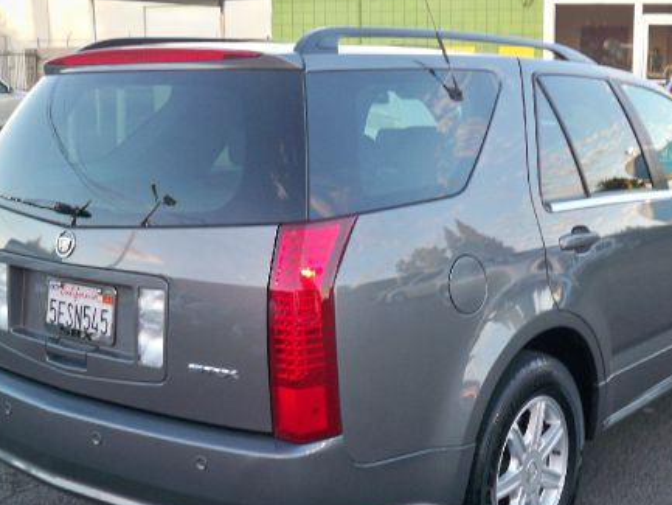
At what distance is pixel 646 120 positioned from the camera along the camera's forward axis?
4.41m

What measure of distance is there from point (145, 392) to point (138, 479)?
248 millimetres

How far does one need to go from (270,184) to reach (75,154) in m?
0.83

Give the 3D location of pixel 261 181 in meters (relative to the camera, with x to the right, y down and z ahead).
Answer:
(-0.21, -0.20, 2.86)

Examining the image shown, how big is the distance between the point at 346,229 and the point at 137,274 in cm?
62

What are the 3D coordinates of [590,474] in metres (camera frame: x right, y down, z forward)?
(1.09, 0.95, 4.33)

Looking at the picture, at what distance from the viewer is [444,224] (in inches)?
121

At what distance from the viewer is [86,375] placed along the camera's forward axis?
10.2 feet

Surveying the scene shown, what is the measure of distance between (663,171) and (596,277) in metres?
0.95

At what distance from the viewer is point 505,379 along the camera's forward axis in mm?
3276

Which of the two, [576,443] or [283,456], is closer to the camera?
[283,456]

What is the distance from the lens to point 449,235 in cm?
308

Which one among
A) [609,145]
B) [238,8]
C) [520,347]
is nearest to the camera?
[520,347]

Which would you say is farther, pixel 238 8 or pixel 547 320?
pixel 238 8

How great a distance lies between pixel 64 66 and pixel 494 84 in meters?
1.48

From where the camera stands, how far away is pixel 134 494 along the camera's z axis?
2.99 m

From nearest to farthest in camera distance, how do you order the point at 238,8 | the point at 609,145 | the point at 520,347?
the point at 520,347, the point at 609,145, the point at 238,8

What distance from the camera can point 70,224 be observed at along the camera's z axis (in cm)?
315

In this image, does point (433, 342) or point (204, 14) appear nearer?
point (433, 342)

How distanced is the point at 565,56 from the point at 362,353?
2.06m

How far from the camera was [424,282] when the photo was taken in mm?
2968

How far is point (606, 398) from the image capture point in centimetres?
387

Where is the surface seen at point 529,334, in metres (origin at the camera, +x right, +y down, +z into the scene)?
(0.63, 0.27, 3.32)
